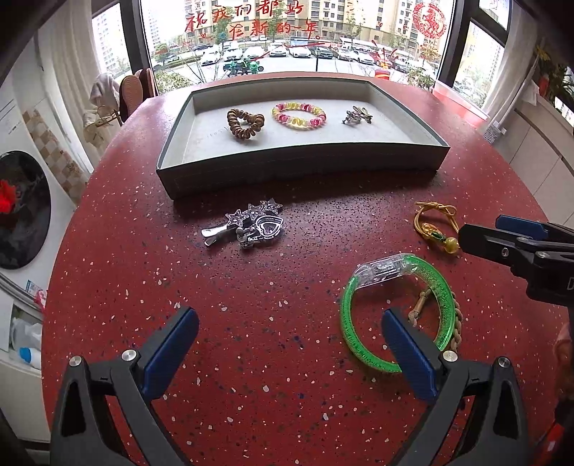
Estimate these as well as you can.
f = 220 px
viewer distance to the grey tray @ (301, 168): 6.9 in
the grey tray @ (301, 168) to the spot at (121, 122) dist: 42.3 in
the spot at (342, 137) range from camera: 8.8 in
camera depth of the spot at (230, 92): 10.4 in
